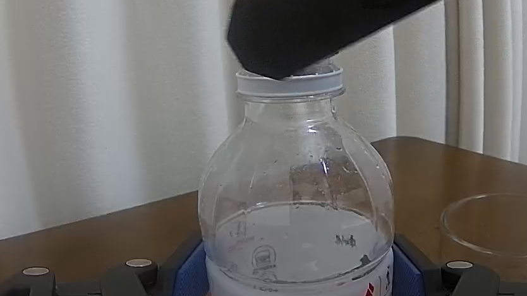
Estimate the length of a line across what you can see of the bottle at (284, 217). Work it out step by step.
Real size ≈ 5.1 cm
Opposite edges: (200, 220), (392, 215)
Size in the image = √((392 - 200)² + (220 - 215)²) = 192 px
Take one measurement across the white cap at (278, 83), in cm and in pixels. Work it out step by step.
Real size ≈ 2.7 cm
Opposite edges: (237, 88), (342, 76)
Size in the image = √((342 - 237)² + (88 - 76)²) = 106 px
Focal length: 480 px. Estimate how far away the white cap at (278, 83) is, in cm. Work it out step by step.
Distance = focal length · real size / size in the image = 480 · 2.7 / 106 = 12.2 cm
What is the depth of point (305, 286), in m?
0.111
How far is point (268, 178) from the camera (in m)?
0.115
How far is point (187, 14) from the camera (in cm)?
51.8
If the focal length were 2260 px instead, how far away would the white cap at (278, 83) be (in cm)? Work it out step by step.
Distance = focal length · real size / size in the image = 2260 · 2.7 / 106 = 57.6 cm
